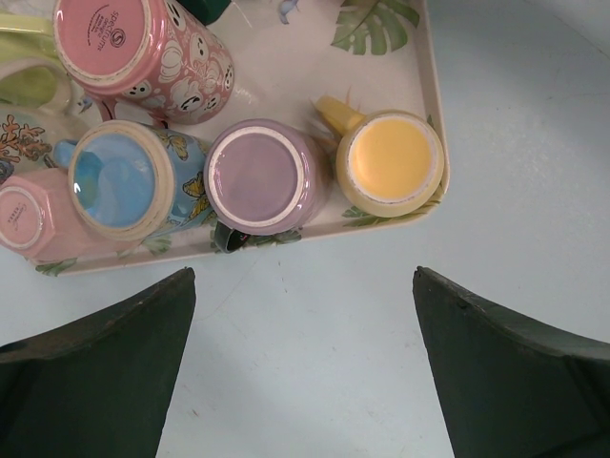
Between the white handle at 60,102 and the tray at 297,61, the one closer to the gripper's fingertips is the tray.
For the yellow-green mug at 391,156 to end up where the white handle at 60,102 is, the camera-frame move is 29.9 centimetres to the left, 8.3 centimetres up and 13.9 centimetres forward.
